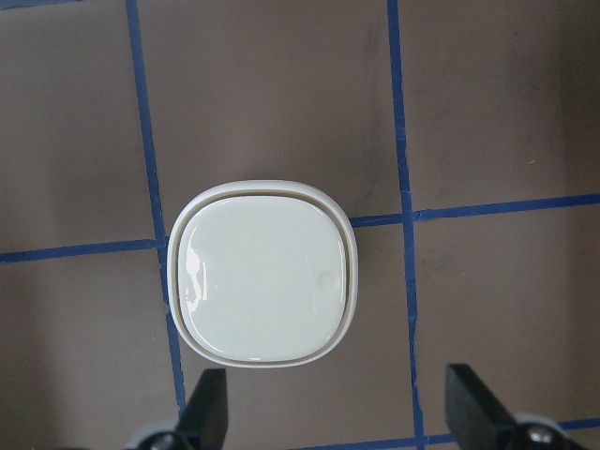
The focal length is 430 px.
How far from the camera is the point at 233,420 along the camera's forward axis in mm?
456

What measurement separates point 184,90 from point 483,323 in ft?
1.235

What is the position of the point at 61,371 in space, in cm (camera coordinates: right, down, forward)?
(-25.3, 15.5, 44.6)

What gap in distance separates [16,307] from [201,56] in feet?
1.019

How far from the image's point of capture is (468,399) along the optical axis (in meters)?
0.130

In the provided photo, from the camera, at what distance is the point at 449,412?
5.77 inches

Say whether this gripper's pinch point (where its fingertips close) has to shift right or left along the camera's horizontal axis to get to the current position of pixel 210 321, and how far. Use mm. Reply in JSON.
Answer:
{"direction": "left", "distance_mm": 76}

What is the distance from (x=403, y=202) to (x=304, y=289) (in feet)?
0.577

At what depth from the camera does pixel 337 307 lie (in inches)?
11.70

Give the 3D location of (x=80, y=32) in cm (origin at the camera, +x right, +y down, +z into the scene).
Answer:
(-21.0, -17.7, 40.1)

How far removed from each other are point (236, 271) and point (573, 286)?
0.352 meters

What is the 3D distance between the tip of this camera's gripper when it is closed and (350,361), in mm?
302

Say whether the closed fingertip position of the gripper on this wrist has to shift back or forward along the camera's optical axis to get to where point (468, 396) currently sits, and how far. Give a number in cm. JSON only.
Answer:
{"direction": "back", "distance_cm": 3.0}

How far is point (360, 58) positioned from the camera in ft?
1.339

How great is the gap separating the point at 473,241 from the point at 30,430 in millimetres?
503

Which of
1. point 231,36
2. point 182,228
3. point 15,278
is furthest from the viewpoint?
point 15,278

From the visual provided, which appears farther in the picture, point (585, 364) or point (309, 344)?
point (585, 364)

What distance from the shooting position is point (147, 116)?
41.1cm

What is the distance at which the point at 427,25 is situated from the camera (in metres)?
0.405

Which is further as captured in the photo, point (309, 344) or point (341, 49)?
point (341, 49)

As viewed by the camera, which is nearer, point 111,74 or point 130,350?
point 111,74

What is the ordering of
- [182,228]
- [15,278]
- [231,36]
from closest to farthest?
[182,228], [231,36], [15,278]

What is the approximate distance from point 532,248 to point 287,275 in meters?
0.278

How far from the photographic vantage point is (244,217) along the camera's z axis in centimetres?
28.9

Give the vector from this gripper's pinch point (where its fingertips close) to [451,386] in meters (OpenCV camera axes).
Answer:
(0.038, -0.005, -0.016)

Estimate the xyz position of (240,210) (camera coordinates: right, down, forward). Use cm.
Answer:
(-4.3, -0.8, 28.8)

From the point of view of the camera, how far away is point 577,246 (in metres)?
0.434
